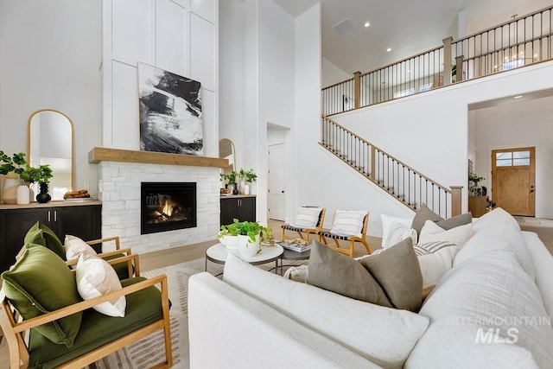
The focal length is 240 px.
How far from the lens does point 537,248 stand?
1536 millimetres

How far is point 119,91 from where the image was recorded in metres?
3.74

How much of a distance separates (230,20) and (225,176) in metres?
3.82

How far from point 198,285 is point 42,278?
0.67 metres

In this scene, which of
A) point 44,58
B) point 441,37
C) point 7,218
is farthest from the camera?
point 441,37

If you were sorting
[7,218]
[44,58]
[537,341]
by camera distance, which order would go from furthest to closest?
[44,58]
[7,218]
[537,341]

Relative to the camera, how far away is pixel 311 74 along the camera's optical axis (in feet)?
20.7

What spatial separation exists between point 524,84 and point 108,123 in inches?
273

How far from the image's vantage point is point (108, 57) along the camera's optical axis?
3635 mm

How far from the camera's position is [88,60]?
3812 millimetres

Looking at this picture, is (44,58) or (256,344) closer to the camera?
(256,344)

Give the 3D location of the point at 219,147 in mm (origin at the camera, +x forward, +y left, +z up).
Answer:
(5676, 1355, 890)

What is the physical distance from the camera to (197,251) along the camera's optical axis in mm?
3844

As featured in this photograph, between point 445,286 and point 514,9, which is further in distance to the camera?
point 514,9

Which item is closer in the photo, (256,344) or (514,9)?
(256,344)

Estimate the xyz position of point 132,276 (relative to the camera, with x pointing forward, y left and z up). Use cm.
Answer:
(203, 123, -78)

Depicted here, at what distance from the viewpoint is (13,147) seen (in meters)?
3.24

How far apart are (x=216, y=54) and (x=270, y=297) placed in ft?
16.9

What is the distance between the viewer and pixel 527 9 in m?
5.90

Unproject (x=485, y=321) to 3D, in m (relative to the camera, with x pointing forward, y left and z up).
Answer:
(0.54, -0.47, -0.31)

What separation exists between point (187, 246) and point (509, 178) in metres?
9.71

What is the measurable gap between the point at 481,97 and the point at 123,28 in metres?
6.44

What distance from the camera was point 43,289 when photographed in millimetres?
1012
